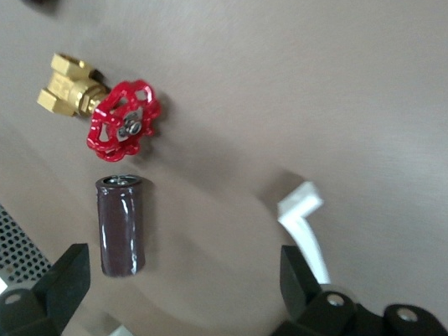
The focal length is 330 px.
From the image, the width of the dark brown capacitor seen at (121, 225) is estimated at 2.8cm.
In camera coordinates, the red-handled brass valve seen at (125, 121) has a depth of 18.2cm.
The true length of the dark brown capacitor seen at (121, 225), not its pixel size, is 6.6cm.
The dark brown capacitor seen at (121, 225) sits 20.9cm from the camera.
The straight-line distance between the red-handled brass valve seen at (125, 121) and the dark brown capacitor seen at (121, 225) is 7.1cm.
